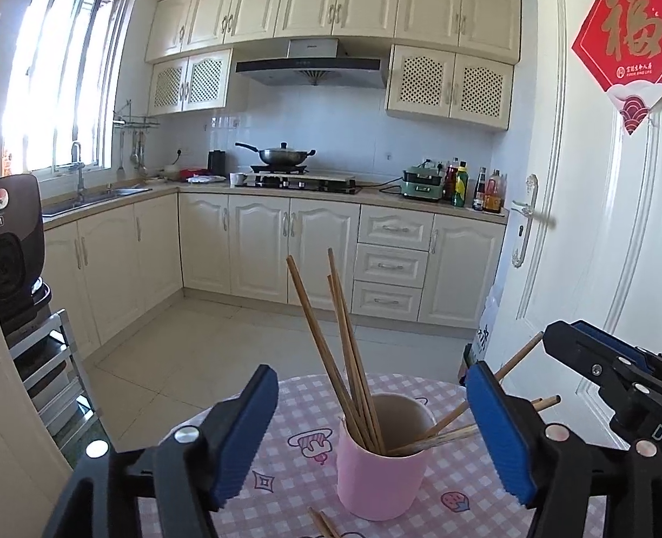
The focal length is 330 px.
[request] What's the depth to pixel [135, 107]?
[reply] 2.0 m
[request] From the camera's point of view, is pixel [206, 99] more than 0.9 m away?
[reply] yes
[request] Pixel [302, 61] is how far from the camera?
[reply] 1.7 m
[request] I want to know how far pixel [355, 131] is from the camera.
[reply] 2.2 m
[request] Measure the straight-line distance from pixel [206, 99] to pixel [456, 309].
[reply] 2.2 m
